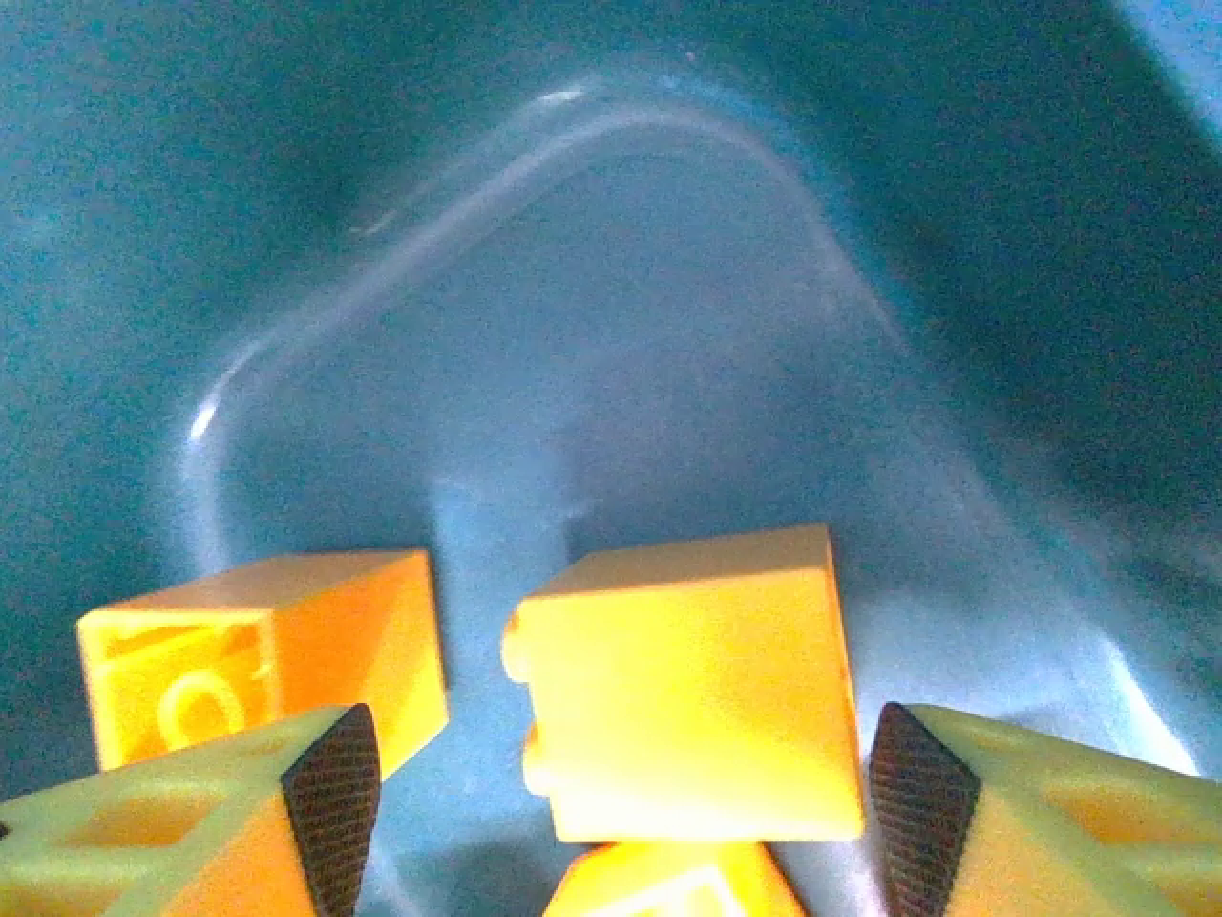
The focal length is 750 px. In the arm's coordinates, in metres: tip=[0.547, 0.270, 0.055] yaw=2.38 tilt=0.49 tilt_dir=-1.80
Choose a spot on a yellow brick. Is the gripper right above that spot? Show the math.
Yellow brick: pixel (688, 688)
Where the gripper would land: (625, 743)
Gap right in the image ≈ 0.008 m
Gap up in the image ≈ 0.009 m
Image right, in the arm's axes = (cos(yaw), sin(yaw)) = (cos(2.38), sin(2.38)) = (-0.724, 0.690)
Image up, in the arm's axes = (-sin(yaw), cos(yaw)) = (-0.690, -0.724)
Move = gap right × image right + gap up × image up = 0.008 × (-0.724, 0.690) + 0.009 × (-0.690, -0.724) = (-0.012, -0.001) m
New position = tip + move = (0.547, 0.270) + (-0.012, -0.001) = (0.535, 0.269) m
Length of the move = √((-0.012)² + (-0.001)²) = 0.012 m
Lined up (within 0.02 m)? 0.012 < 0.02, so yes
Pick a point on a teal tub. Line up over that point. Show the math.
Teal tub: pixel (573, 287)
Where the gripper would land: (625, 743)
Gap right in the image ≈ -0.016 m
Gap up in the image ≈ 0.063 m
Image right, in the arm's axes = (cos(yaw), sin(yaw)) = (cos(2.38), sin(2.38)) = (-0.724, 0.690)
Image up, in the arm's axes = (-sin(yaw), cos(yaw)) = (-0.690, -0.724)
Move = gap right × image right + gap up × image up = -0.016 × (-0.724, 0.690) + 0.063 × (-0.690, -0.724) = (-0.032, -0.057) m
New position = tip + move = (0.547, 0.270) + (-0.032, -0.057) = (0.515, 0.213) m
Length of the move = √((-0.032)² + (-0.057)²) = 0.065 m
Lined up before the move (within 0.02 m)? 0.065 ≥ 0.02, so no
